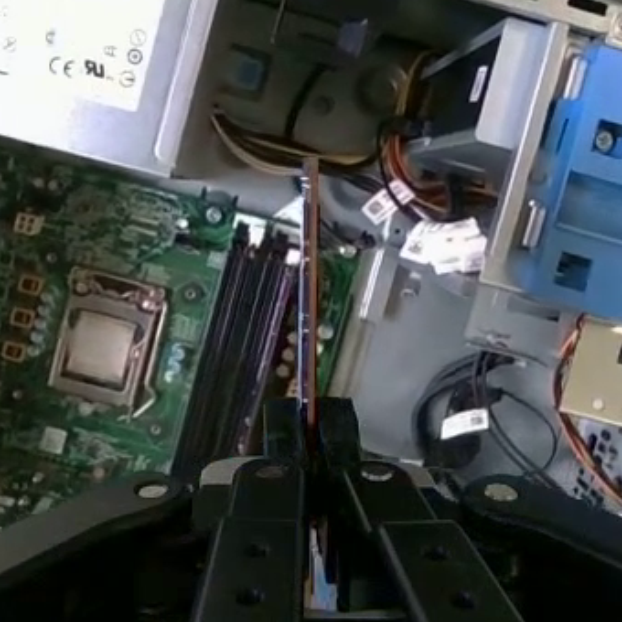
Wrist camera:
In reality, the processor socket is 49 millimeters wide.
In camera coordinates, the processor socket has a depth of 377 millimeters.
